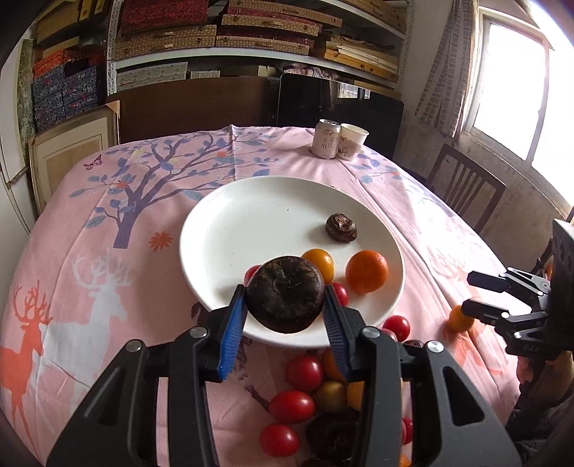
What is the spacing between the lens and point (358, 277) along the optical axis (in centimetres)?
21.1

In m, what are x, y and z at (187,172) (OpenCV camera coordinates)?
(-0.185, -0.122, 0.384)

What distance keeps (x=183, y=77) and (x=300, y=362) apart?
50.54 inches

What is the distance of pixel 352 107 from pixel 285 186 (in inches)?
46.54

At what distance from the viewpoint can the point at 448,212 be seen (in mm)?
400

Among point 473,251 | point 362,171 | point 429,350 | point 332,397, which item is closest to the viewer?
point 429,350

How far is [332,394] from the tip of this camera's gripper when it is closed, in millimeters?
91

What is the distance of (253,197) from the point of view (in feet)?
1.02

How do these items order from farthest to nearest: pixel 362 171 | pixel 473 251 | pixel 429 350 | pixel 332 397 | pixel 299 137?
1. pixel 299 137
2. pixel 362 171
3. pixel 473 251
4. pixel 332 397
5. pixel 429 350

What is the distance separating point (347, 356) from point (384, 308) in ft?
0.47

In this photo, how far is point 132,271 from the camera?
0.21m

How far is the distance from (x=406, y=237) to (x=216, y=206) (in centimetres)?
29.4

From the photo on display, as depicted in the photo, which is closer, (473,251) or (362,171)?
(473,251)

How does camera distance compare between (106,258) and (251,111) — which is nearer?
(106,258)

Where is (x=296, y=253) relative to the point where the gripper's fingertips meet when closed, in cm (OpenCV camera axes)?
(1.5, -1.5, 13.1)

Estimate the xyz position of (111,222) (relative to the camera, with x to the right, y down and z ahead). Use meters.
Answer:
(-0.257, -0.021, 0.255)

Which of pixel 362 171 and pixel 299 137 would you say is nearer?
pixel 362 171

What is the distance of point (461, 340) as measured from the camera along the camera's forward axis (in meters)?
0.18

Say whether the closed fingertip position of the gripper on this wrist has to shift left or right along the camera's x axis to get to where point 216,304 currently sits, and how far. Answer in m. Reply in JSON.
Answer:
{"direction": "left", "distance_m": 0.057}

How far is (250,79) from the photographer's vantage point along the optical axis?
0.94 metres

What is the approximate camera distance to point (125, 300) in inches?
7.13

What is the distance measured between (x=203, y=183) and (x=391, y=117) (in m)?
1.49

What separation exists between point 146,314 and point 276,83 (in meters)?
1.24

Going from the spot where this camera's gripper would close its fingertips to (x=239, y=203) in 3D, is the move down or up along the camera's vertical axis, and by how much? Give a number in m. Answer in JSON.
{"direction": "up", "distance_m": 0.080}

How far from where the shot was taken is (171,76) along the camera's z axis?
0.81m

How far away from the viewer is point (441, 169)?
771mm

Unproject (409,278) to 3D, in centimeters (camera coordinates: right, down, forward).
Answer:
(16.9, 5.6, 25.9)
